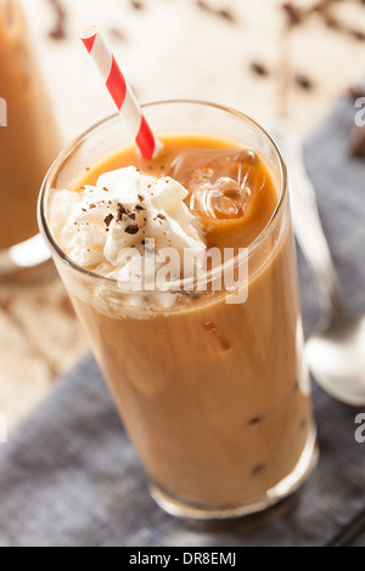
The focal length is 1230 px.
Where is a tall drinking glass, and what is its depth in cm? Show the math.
Location: (200, 345)
Endpoints: (145, 108), (243, 513)
Size in pixels = √((243 - 145)² + (513 - 108)²) = 417 px
Physical size ≈ 13.1 cm
Distance = focal length · physical size / size in pixels = 1230 · 13.1 / 417 = 38.6 cm
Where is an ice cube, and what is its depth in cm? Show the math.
Location: (218, 180)
Endpoints: (172, 171), (262, 185)
Size in pixels = √((262 - 172)² + (185 - 171)²) = 91 px
Physical size ≈ 2.7 cm
Distance = focal length · physical size / size in pixels = 1230 · 2.7 / 91 = 36.5 cm
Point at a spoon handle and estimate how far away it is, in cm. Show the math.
Location: (309, 219)
Endpoints: (280, 122), (331, 311)
Size in pixels = √((331 - 280)² + (311 - 122)²) = 196 px
Physical size ≈ 7.8 cm
Distance = focal length · physical size / size in pixels = 1230 · 7.8 / 196 = 48.9 cm
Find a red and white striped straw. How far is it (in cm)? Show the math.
Location: (119, 90)
Endpoints: (88, 27), (153, 154)
Size in pixels = √((153 - 88)² + (154 - 27)²) = 143 px
Physical size ≈ 4.1 cm
Distance = focal length · physical size / size in pixels = 1230 · 4.1 / 143 = 35.3 cm
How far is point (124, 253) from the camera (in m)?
0.35
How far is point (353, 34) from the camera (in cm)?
60.3
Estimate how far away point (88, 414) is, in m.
0.47
